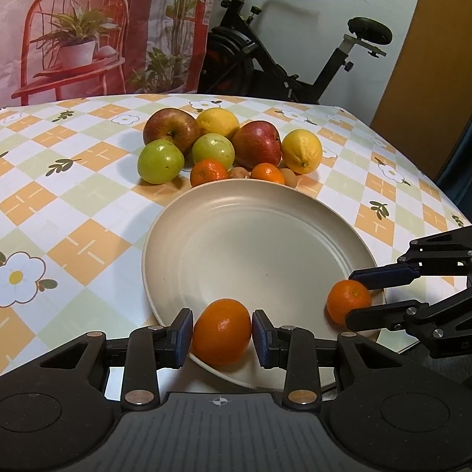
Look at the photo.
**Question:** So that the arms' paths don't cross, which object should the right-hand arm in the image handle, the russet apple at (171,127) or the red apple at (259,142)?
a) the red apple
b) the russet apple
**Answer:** a) the red apple

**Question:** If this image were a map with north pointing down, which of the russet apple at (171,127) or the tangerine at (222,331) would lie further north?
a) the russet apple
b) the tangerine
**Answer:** b) the tangerine

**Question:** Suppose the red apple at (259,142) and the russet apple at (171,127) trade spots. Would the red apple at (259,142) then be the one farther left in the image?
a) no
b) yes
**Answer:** b) yes

